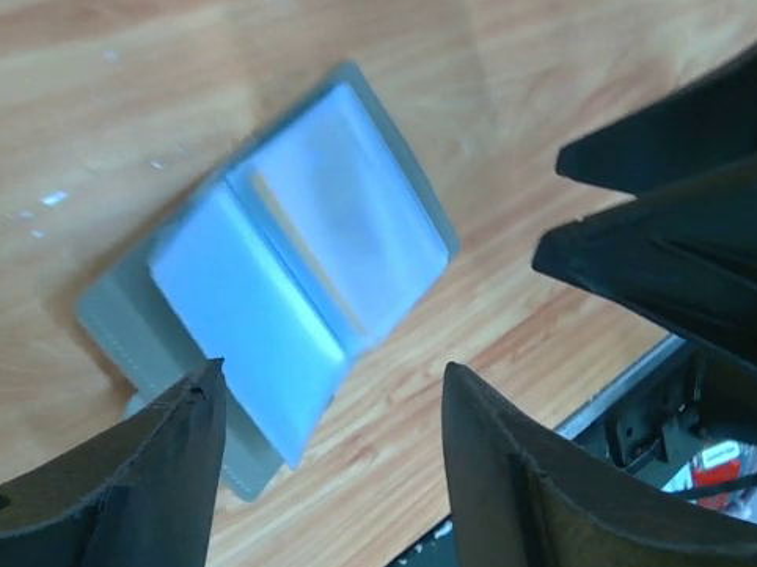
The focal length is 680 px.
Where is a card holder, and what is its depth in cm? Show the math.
Position in the image: (289, 258)
Opposite edges: (197, 188), (356, 362)
Span in pixels = sqrt((356 - 197)^2 + (362 - 188)^2) = 236 px
Actual span ≈ 9.7 cm
Depth = focal length * actual span / span in pixels = 680 * 9.7 / 236 = 27.9 cm
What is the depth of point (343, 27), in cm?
28.7
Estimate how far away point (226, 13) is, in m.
0.259
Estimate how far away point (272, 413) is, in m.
0.246
